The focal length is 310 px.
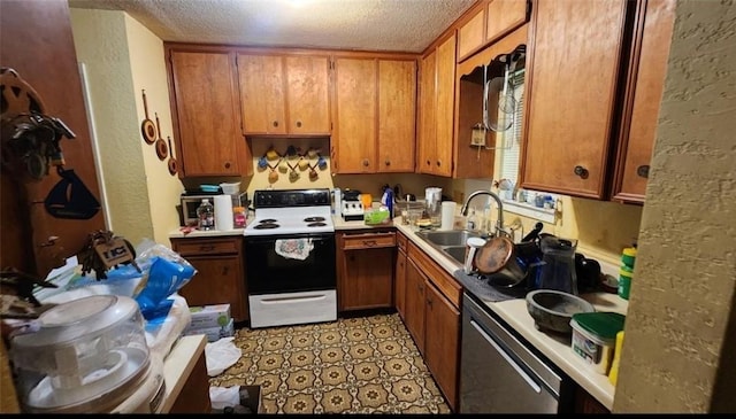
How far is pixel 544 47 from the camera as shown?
1320 mm

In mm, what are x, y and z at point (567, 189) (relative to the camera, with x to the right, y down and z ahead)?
(814, -80, 1260)

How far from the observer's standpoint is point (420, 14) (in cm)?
202

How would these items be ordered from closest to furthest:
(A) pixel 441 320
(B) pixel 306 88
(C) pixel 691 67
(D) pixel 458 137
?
(C) pixel 691 67
(A) pixel 441 320
(D) pixel 458 137
(B) pixel 306 88

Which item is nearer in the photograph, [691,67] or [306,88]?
[691,67]

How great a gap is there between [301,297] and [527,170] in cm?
199

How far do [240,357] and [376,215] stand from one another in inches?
58.8

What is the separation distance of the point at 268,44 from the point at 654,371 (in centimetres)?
291

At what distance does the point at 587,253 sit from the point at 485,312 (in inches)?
27.0

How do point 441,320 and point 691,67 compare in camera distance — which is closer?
point 691,67

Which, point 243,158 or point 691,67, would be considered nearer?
point 691,67

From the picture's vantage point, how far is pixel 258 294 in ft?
8.42

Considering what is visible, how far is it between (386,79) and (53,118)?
252 cm

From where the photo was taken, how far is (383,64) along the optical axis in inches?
108

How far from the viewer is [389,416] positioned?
302 millimetres

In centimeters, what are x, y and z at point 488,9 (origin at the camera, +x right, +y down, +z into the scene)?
(68, -113, 174)

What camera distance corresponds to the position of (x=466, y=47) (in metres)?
2.01

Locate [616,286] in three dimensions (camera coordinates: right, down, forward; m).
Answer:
(1.03, 0.32, 1.28)

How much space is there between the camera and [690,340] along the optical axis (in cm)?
51

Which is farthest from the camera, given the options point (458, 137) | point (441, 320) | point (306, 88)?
point (306, 88)

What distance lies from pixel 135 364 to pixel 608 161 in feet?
5.00

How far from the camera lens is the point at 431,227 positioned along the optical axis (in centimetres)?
241

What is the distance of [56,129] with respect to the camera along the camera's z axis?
585mm
